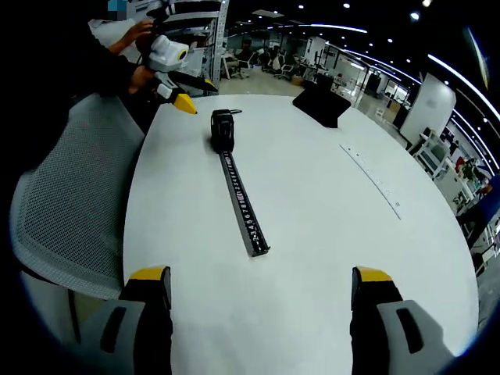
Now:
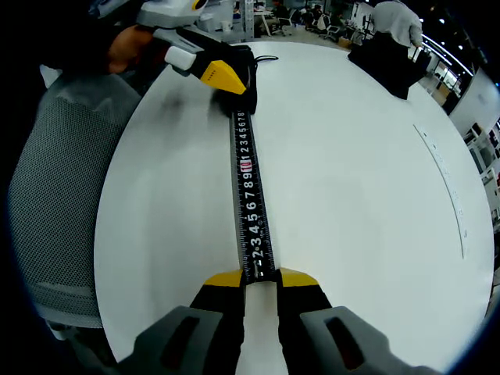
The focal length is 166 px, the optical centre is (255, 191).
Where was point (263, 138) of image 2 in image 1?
[240, 164]
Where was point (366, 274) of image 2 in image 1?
[309, 223]
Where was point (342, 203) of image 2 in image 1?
[287, 191]
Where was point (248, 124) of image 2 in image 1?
[231, 158]
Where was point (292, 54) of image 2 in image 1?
[253, 105]
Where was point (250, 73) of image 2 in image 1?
[232, 127]
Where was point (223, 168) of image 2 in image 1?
[221, 179]
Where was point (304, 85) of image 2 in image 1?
[261, 131]
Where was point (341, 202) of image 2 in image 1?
[286, 191]
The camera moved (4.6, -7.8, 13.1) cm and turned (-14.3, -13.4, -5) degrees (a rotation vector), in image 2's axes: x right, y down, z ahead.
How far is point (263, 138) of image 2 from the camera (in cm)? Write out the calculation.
Same point in image 1: (240, 164)
Lens distortion: small
Corrected for the turn = (240, 164) rotated by (14.3, 13.4, 5) degrees = (284, 119)
Shift in x = 284 − 263 = 21 px
Pixels from centre = 284 − 255 = 29 px
Depth = (focal length × move right − pixels from centre × move ahead) / shift = (166 × 4.6 − 29 × 13.1) / 21 = (763.6 − 379.9) / 21 = 383.7 / 21 = 18.3 cm
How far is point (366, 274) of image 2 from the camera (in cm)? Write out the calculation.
Same point in image 1: (309, 223)
Lens distortion: too large to triangulate
Depth by eye ≈ 11.7 cm
